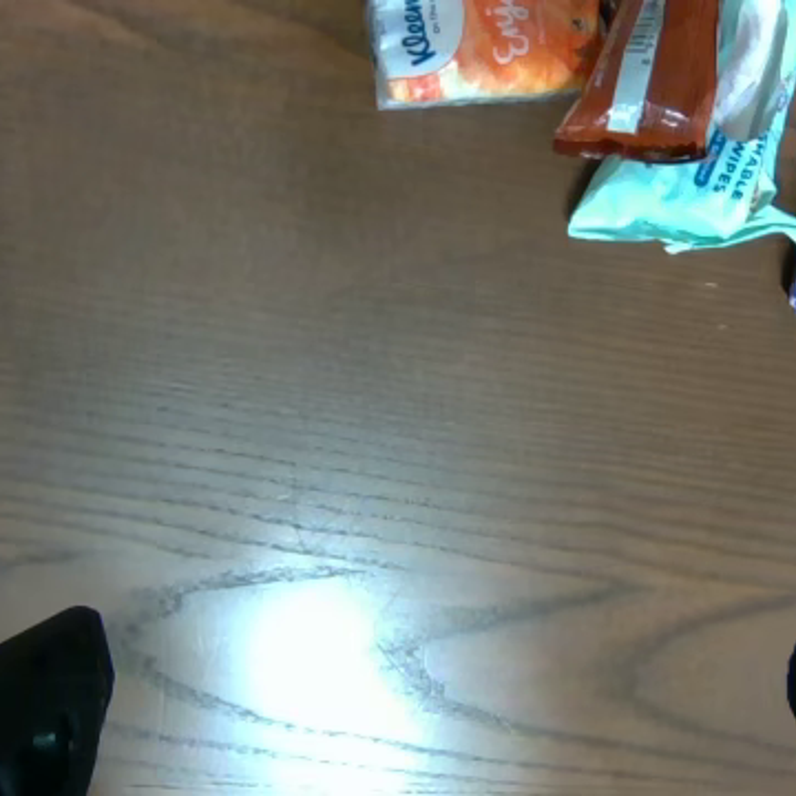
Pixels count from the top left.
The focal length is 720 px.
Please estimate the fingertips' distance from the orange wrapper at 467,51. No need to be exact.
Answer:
19 cm.
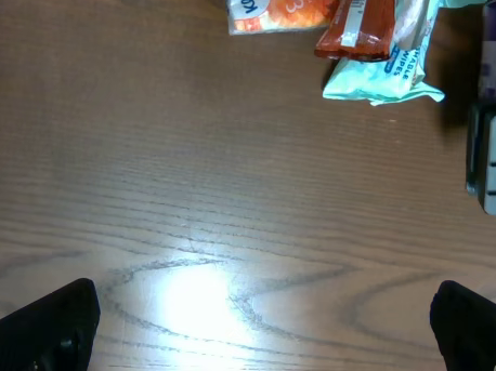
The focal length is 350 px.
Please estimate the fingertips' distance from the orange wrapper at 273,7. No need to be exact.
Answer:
19 cm.
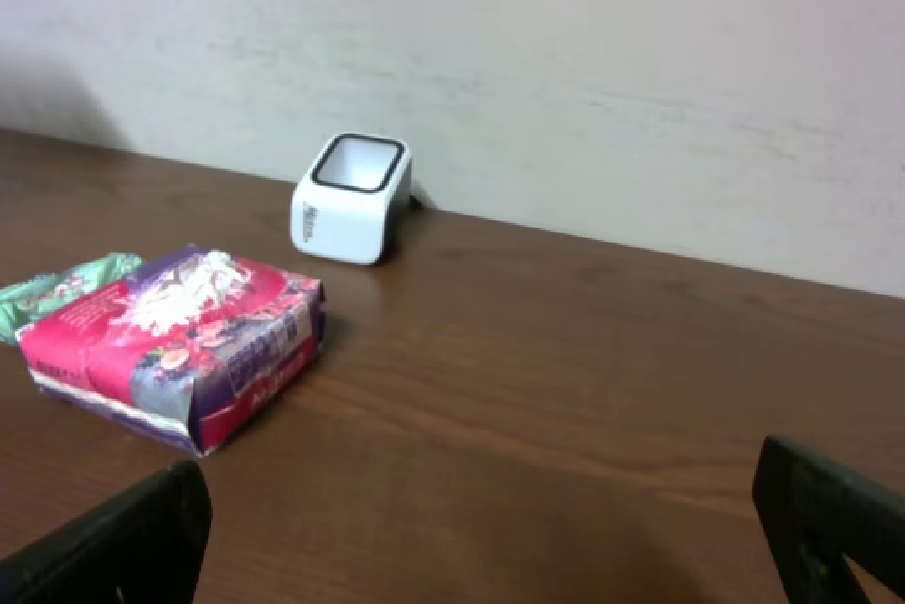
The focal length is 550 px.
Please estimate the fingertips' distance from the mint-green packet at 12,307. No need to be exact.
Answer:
38 cm.
